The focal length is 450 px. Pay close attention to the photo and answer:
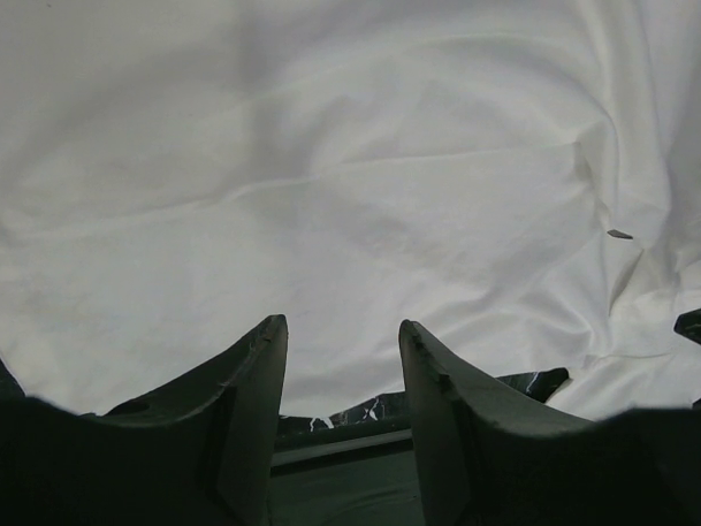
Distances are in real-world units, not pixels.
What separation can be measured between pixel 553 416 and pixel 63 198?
0.22m

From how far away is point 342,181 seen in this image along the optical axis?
23.2 centimetres

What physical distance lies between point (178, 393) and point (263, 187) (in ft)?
0.51

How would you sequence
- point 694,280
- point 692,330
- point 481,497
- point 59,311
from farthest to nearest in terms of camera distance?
point 694,280 > point 692,330 > point 59,311 > point 481,497

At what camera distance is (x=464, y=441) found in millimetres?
74

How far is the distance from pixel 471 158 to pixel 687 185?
6.39 inches

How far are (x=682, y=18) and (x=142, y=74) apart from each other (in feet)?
0.85

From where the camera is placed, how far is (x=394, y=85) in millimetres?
214

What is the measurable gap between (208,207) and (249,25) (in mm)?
85

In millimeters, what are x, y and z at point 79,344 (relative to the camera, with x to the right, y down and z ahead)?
(-152, 46, 248)

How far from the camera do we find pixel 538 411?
76 millimetres

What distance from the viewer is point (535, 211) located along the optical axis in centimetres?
26.7

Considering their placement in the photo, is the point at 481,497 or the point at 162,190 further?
the point at 162,190

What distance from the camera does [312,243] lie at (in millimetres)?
247

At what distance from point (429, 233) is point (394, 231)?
0.02 metres

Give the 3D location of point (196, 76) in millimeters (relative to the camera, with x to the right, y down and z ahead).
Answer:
(-66, -80, 193)

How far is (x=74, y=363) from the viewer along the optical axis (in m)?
0.25

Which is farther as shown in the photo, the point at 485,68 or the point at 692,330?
the point at 692,330

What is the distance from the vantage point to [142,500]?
5.5cm

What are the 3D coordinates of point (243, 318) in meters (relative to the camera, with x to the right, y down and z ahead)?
(-0.063, 0.033, 0.265)

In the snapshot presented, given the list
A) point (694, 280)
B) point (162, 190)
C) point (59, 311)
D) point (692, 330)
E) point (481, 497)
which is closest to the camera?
point (481, 497)

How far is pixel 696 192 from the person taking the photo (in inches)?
11.61

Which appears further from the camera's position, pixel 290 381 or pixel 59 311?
pixel 290 381
